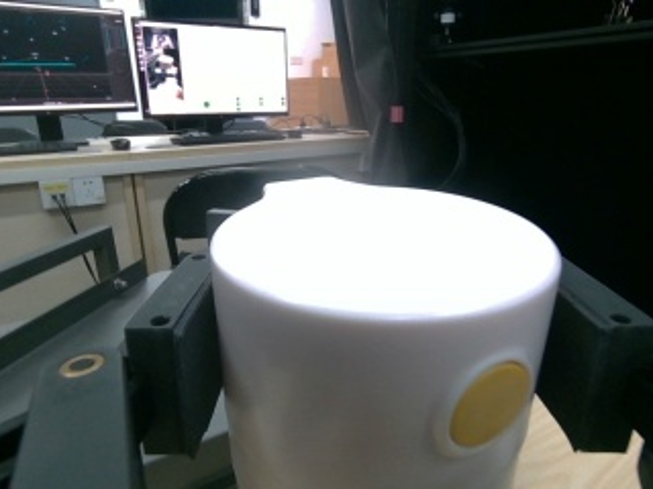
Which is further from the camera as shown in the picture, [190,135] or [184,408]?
[190,135]

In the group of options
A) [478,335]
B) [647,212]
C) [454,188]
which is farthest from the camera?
[454,188]

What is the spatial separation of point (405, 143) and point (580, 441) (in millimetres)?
1578

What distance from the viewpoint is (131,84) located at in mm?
1674

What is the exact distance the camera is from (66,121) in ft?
5.772

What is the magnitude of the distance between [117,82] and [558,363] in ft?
6.154

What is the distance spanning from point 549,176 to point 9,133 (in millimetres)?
1932

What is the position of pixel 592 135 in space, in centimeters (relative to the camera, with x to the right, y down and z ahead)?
(73.0, -29.9, 121.0)

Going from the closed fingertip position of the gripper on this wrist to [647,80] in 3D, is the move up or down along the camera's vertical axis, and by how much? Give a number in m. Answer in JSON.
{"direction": "up", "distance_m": 0.409}

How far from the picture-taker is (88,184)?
136.8 centimetres

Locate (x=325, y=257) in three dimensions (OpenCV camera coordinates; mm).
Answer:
(0, 2, 72)

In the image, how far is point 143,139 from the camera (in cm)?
169.4

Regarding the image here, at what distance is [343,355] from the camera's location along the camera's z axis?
0.196ft

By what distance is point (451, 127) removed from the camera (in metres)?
1.548

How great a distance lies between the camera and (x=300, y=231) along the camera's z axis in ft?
0.271

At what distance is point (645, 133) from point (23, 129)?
206.8cm

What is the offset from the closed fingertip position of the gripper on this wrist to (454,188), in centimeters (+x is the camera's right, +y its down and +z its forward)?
(44.6, -20.8, 147.5)

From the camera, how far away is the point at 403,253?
0.242 ft

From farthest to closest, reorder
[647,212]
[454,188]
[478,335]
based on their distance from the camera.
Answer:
[454,188] > [647,212] > [478,335]

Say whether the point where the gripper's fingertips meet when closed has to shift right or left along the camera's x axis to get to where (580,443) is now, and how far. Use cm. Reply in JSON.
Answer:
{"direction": "right", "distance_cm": 3.4}

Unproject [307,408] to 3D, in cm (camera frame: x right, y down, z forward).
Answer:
(-0.3, 2.4, 6.5)

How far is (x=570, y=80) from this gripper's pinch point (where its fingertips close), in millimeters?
1378

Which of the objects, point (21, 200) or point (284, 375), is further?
point (21, 200)

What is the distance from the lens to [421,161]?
165.0 centimetres

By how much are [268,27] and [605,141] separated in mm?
1318

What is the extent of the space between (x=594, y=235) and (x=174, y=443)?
4.700 ft

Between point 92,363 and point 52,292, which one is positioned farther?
point 52,292
